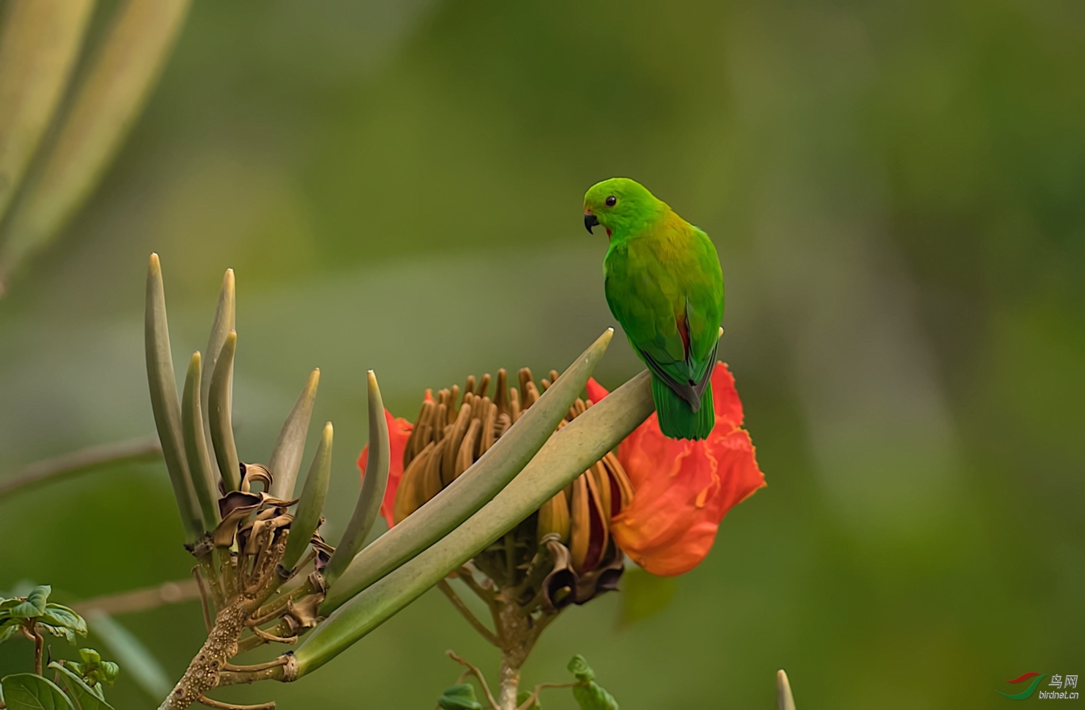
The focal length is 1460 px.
The camera sees the green parrot at a depth of 62cm.
In camera coordinates, the point at (524, 575) has a depth of 71cm.
The brown flower calyx at (547, 534) and the green parrot at (662, 297) are 13cm apart.
The estimated depth of the point at (624, 260) from the camera is 64cm.
From the lens, the brown flower calyx is about 68cm away.
From the lens, the red flower at (684, 484) is about 67cm away.
Of the point at (401, 571) and the point at (615, 478), the lower depth value goes to the point at (401, 571).
